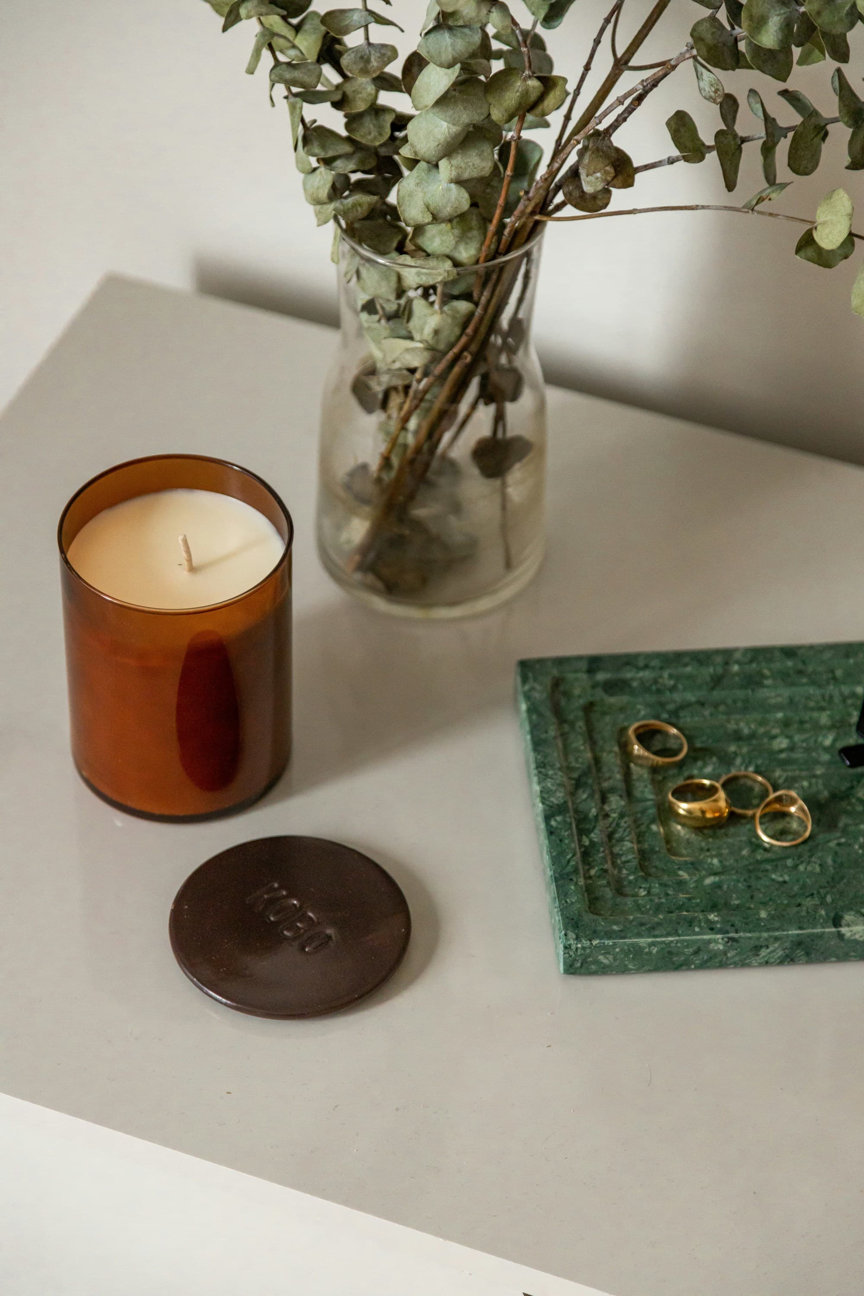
**Camera distance of the clear glass vase? (Unit: mm)**
Roughly 785 mm

**How far does the camera sit from the white candle wax? (Unit: mm)**
Roughly 726 mm

**Give me the depth of the amber glass candle jar. (Unit: mm)**
Roughly 701 mm

**Estimate the distance between the camera and the glass candle vessel rim located at (231, 497). (Unit: mm)**
Roughly 748 mm

**How distant is the glass candle vessel rim located at (231, 497) from the brown ceramic candle lid located at (288, 925)? (Unit: mm)**
Roughly 153 mm

**Checking: how far is the white candle wax located at (158, 557) from the amber glass candle jar located at (179, 665)? (Unit: mm)**
Roughly 45 mm

